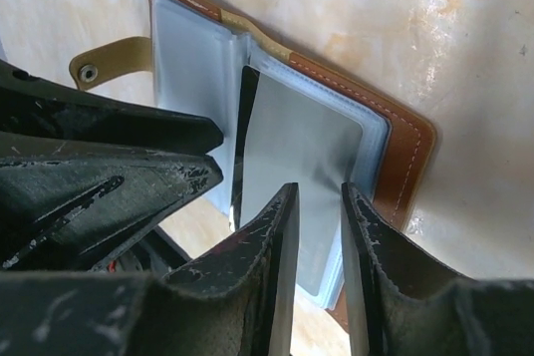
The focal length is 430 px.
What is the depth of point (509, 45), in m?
0.10
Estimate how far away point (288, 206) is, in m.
0.12
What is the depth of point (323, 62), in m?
0.15
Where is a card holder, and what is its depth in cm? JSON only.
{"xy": [327, 134], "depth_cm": 14.9}
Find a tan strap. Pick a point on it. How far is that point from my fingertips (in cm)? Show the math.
Where the fingertips would meet: pixel (320, 191), depth ≈ 14.9 cm
Tan strap: pixel (122, 58), depth ≈ 20.7 cm
Ahead = object depth - fingertip depth = 20.7 - 14.9 = 5.8 cm
Right of the fingertips ≈ -9.8 cm
Down from the fingertips ≈ -5.6 cm
Total distance = sqrt(ahead^2 + right^2 + down^2) = sqrt(5.8^2 + (-9.8)^2 + (-5.6)^2) = 12.7 cm
